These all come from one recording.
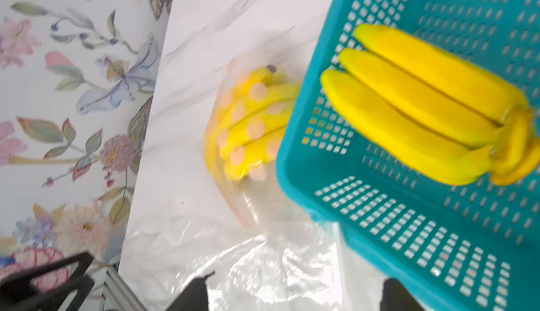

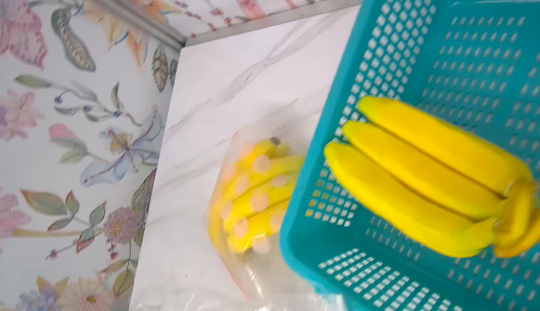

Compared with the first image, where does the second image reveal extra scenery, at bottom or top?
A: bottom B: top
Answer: B
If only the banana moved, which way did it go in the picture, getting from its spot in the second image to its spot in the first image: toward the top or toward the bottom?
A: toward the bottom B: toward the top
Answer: B
